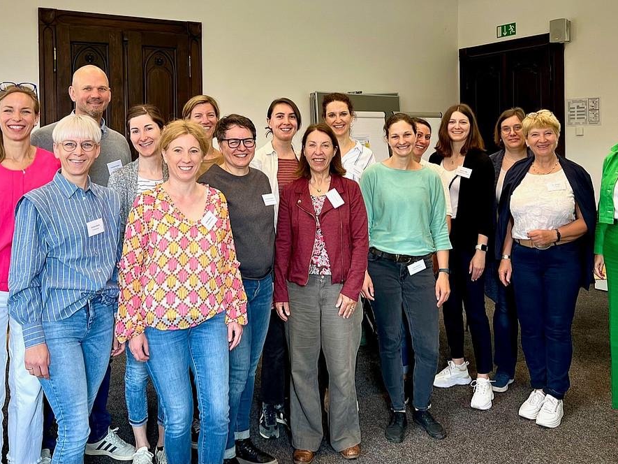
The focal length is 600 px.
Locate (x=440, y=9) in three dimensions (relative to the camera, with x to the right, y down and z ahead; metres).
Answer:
(1.66, -2.81, 7.61)

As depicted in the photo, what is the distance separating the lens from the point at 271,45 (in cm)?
649

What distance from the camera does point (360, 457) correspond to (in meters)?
2.79

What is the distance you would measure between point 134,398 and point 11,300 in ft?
2.33

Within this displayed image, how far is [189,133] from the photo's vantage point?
7.27ft

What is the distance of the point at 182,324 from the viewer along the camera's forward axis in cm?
213

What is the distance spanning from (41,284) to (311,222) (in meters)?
1.09

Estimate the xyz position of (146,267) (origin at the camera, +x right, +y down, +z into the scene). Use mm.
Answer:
(-569, 126, 2120)

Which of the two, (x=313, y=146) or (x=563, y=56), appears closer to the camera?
(x=313, y=146)

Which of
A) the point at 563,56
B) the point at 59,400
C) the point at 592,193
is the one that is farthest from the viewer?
the point at 563,56

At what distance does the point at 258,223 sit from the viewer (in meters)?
2.47

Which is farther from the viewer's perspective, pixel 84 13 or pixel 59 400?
pixel 84 13

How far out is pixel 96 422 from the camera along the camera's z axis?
2846 mm

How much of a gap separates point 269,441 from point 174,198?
144 cm

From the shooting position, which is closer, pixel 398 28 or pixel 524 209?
pixel 524 209

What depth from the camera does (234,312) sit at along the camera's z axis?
2280 mm

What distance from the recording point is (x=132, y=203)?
8.48ft

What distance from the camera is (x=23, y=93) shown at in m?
2.46

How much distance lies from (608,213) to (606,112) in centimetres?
386

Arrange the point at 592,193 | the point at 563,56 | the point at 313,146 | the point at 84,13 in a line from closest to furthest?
the point at 313,146
the point at 592,193
the point at 84,13
the point at 563,56

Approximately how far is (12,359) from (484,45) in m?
6.77

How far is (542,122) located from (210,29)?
404 centimetres

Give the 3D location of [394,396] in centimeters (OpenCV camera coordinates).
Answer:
(43, 82, 301)
